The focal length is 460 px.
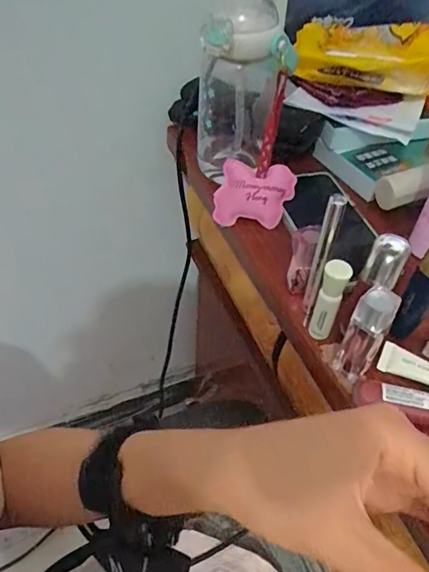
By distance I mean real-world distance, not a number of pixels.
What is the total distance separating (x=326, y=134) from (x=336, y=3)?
204mm

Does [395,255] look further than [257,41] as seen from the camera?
No

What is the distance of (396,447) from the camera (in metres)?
0.172

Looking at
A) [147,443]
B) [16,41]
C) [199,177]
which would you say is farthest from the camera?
[199,177]

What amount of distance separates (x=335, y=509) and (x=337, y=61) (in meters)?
0.495

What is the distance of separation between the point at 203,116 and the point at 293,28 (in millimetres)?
242

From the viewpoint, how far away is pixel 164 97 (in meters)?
0.571

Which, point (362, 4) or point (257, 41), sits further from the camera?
point (362, 4)

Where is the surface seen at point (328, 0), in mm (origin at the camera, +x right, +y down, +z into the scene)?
(142, -354, 573)

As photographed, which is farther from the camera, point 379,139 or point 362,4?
point 362,4

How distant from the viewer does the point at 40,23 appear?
33.3 centimetres

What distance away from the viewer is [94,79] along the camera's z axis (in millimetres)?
476

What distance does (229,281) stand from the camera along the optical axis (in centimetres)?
54.3

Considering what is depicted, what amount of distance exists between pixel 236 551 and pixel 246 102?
1.386 ft

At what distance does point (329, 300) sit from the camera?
33.9 centimetres

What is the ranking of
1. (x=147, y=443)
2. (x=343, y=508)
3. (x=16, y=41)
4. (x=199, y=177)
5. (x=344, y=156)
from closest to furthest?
1. (x=343, y=508)
2. (x=147, y=443)
3. (x=16, y=41)
4. (x=344, y=156)
5. (x=199, y=177)

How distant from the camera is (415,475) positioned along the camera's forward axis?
16.8cm

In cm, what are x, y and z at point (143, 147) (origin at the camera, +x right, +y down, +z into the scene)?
(-11.2, -21.8, 72.8)

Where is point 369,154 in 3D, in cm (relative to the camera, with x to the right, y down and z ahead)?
(17.1, -14.6, 50.4)

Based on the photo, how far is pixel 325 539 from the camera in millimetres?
165

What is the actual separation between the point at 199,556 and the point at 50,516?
16.0 centimetres

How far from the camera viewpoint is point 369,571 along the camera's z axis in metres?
0.155

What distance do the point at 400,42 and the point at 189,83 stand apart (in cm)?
26.0
